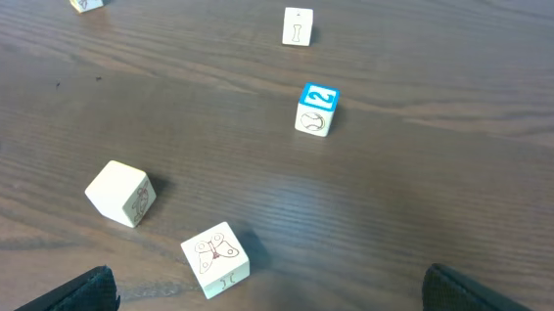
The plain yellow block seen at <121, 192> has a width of 1.6 in.
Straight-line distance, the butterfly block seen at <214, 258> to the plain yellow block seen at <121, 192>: 3.0 in.
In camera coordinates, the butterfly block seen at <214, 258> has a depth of 7.1 in.
